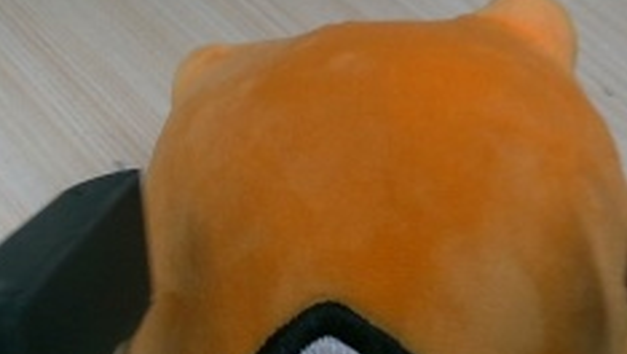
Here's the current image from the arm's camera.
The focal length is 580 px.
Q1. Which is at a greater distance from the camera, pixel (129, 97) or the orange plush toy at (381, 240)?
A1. Pixel (129, 97)

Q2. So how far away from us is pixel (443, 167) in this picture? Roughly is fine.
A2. 86 mm

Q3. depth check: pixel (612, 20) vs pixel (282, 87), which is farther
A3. Pixel (612, 20)

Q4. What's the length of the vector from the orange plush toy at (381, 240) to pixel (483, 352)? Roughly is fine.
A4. 21 mm

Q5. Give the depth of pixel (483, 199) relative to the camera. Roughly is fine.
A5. 85 mm

